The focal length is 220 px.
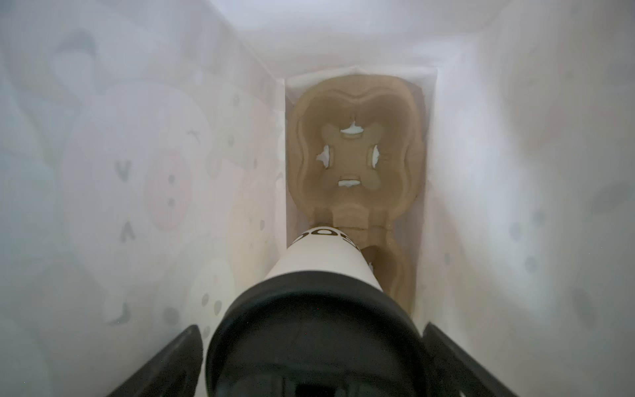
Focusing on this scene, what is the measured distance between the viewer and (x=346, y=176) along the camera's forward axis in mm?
202

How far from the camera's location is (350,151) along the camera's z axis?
200 millimetres

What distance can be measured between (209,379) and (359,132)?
184 millimetres

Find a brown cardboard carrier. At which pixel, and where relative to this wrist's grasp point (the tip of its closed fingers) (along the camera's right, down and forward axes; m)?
[353,155], offset (0.039, -0.096, 0.105)

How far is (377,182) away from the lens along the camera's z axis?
19.8 centimetres

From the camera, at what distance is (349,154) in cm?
20.0

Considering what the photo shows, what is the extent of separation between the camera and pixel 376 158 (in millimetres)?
199

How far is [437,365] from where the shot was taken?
0.261 feet

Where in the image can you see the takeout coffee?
(322,261)

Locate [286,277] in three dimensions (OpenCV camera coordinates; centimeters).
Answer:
(-0.9, 2.4, 8.4)

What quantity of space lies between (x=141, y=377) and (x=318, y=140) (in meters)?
0.18

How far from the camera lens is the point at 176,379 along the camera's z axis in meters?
0.08

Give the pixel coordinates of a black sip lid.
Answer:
(309, 330)

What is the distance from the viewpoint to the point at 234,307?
80 millimetres

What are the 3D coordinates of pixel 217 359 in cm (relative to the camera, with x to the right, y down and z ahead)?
(-3.2, 4.8, 7.6)
